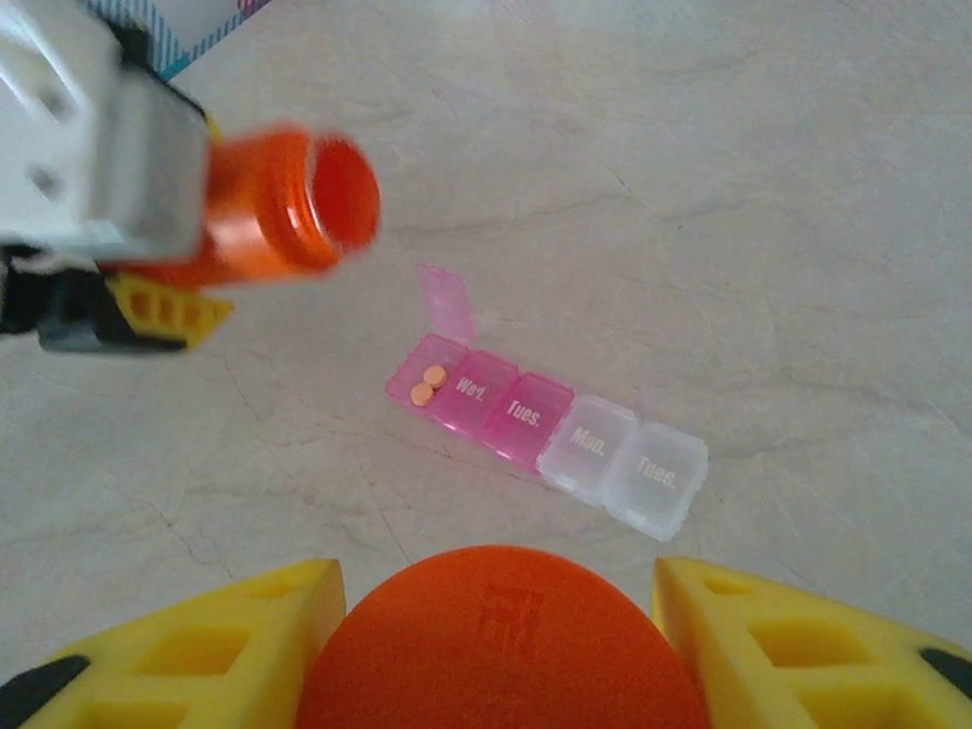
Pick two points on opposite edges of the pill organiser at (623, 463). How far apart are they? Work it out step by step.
Physical span ≈ 14.2 cm
Edges: (424, 337), (701, 483)
Span in the image = √((701 − 424)² + (483 − 337)²) = 313 px
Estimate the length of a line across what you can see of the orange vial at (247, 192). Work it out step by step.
Physical span ≈ 4.6 cm
Edges: (242, 139), (257, 279)
Span in the image = √((257 − 242)² + (279 − 139)²) = 141 px
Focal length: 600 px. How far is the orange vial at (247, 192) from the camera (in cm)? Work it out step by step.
Distance from the camera = focal length × physical span / span in the image = 600 × 4.6 / 141 = 19.6 cm
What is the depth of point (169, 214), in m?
0.16
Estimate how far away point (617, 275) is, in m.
0.31
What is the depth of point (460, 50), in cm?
48.6
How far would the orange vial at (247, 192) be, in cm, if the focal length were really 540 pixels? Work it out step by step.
Distance from the camera = focal length × physical span / span in the image = 540 × 4.6 / 141 = 17.6 cm
